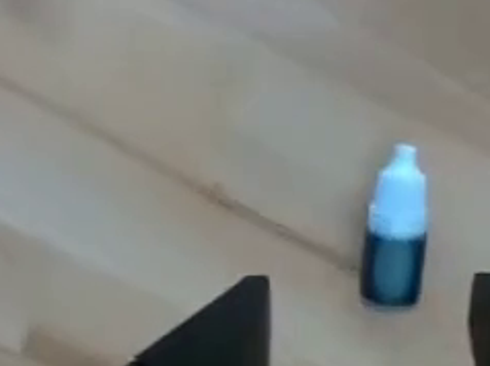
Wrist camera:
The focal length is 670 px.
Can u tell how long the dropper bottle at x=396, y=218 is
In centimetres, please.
4.8 centimeters
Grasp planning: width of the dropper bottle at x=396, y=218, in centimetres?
1.7 centimeters
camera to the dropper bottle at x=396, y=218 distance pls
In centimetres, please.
19.6 centimeters
